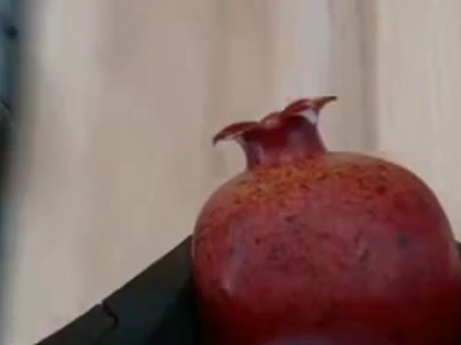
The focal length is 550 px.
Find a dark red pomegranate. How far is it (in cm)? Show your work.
Pixel: (328, 268)
Edge pixels: (195, 288), (456, 247)
Apparent size = √((456 − 195)² + (288 − 247)²) = 264 px
Real size ≈ 4.1 cm
Depth = focal length × real size ÷ apparent size = 550 × 4.1 ÷ 264 = 8.5 cm
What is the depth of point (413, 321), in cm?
7.9
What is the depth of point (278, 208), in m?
0.084
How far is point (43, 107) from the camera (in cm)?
28.2
